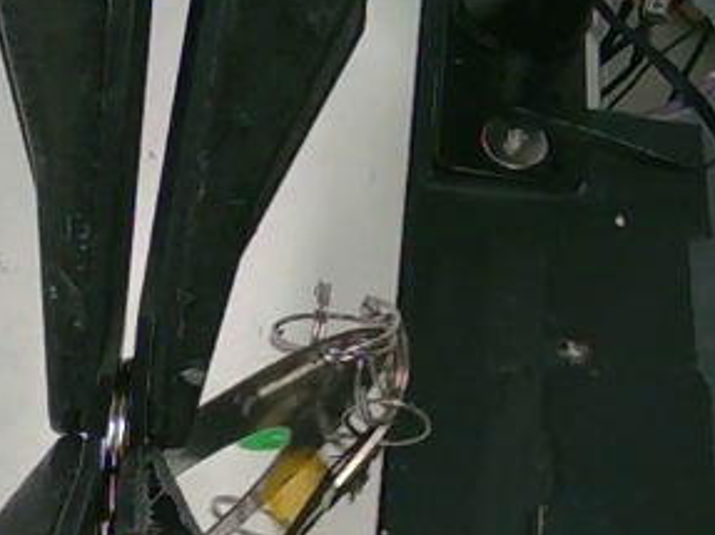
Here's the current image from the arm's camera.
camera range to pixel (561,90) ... 0.548 metres.
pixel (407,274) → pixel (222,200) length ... 0.363 metres.
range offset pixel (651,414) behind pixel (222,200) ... 0.345 metres.
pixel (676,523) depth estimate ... 0.451 metres.
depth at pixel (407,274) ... 0.489 metres.
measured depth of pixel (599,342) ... 0.487 metres.
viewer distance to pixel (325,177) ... 0.509 metres.
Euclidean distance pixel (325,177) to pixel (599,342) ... 0.140 metres.
